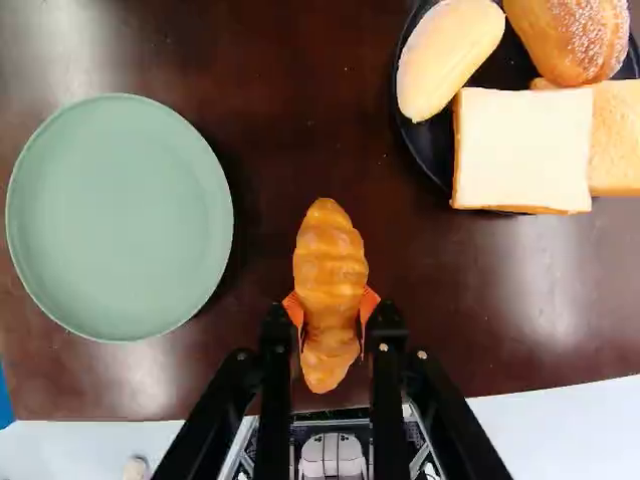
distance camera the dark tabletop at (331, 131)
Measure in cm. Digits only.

25.4

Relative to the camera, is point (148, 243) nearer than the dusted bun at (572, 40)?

no

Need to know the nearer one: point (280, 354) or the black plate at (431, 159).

point (280, 354)

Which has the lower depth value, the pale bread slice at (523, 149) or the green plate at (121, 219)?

pale bread slice

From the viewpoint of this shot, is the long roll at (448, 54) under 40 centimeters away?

yes

